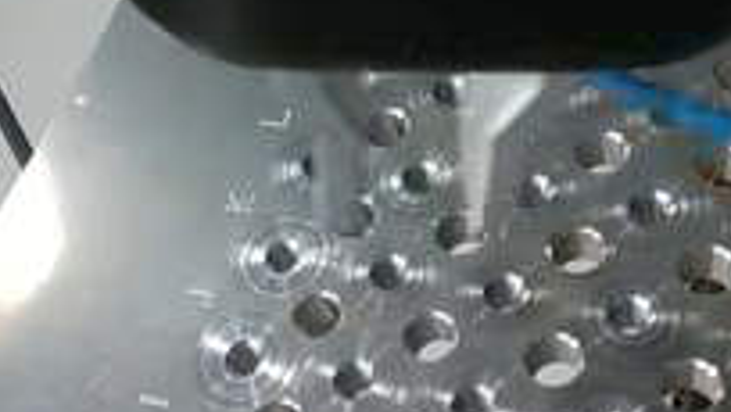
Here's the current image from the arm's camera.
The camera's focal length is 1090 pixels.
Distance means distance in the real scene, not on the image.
**What's the spatial distance between point (471,206) and point (700,320)?**
~4.3 cm.

**How long would a straight line from point (628,116) to point (159,155) be?**
~9.0 cm.

**quick q: point (453,177) under 10 cm from the cam? Reply YES or NO.**
NO.

